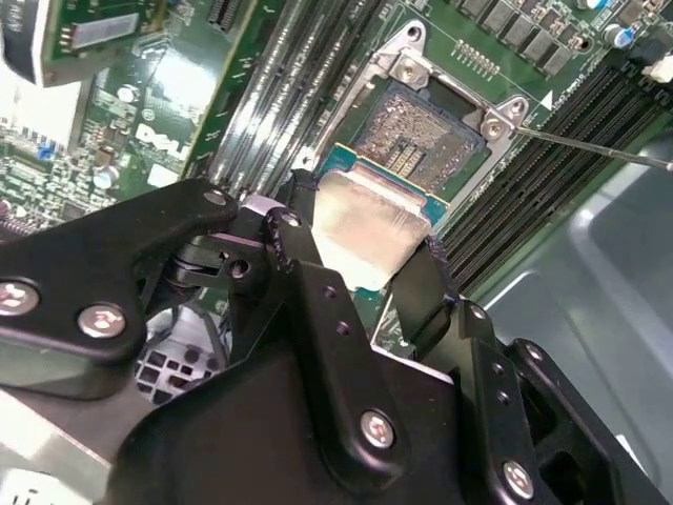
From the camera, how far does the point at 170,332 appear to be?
288 mm

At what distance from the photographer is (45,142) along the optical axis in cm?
19.5

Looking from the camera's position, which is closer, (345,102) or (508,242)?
(345,102)

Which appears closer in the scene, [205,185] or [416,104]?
[205,185]

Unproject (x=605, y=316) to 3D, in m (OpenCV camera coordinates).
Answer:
(0.114, 0.028, 0.174)

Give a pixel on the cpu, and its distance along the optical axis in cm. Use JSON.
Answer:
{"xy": [370, 210], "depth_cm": 14.0}

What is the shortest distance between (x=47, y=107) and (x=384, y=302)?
0.631 ft

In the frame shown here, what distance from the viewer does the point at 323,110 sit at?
182 mm

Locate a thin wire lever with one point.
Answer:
(599, 150)

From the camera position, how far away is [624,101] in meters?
0.175

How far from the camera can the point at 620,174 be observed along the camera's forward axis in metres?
0.197

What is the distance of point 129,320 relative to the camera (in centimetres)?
6.3

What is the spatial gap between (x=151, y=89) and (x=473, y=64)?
137 mm

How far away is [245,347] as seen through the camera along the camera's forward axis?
9.6 centimetres

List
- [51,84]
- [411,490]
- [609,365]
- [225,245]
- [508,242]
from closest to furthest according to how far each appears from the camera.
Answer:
[411,490] < [225,245] < [51,84] < [609,365] < [508,242]

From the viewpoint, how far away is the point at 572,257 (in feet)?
0.665

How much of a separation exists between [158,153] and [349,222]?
0.111 metres

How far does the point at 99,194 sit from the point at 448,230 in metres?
0.181

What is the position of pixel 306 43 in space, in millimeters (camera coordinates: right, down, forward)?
(-11, -83, 167)
